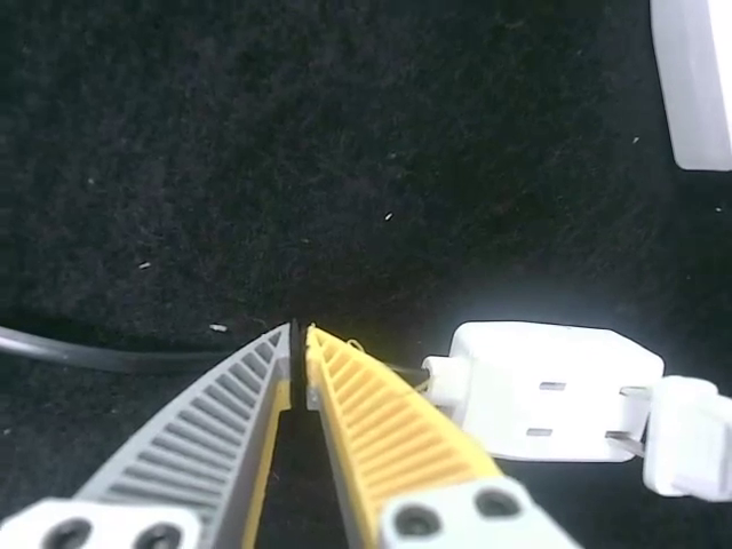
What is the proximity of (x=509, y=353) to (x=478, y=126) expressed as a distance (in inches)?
1.98

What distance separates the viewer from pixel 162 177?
0.105 metres

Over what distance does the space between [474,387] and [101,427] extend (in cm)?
8.2

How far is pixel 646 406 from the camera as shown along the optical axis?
0.116 meters

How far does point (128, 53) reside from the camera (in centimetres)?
9.9

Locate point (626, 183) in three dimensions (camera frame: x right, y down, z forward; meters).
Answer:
(0.066, -0.020, 0.126)

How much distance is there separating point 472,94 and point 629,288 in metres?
0.064

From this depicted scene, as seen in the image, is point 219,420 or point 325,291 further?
point 325,291

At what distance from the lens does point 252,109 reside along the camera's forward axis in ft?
0.346

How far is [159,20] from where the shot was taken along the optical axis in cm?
9.8

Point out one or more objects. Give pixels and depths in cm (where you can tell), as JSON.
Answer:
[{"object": "white plug", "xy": [686, 437], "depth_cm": 10.4}, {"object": "white socket", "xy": [549, 392], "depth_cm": 11.3}, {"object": "thin black cord", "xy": [104, 356]}]

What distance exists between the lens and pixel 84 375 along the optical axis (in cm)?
11.1

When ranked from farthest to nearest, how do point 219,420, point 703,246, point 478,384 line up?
point 703,246
point 478,384
point 219,420

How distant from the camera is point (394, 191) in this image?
0.115 meters

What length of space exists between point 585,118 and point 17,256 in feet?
0.410

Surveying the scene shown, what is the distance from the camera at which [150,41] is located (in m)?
0.099

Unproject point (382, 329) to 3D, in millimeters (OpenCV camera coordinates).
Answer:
(7, 15, 122)

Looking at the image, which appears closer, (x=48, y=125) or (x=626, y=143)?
(x=48, y=125)
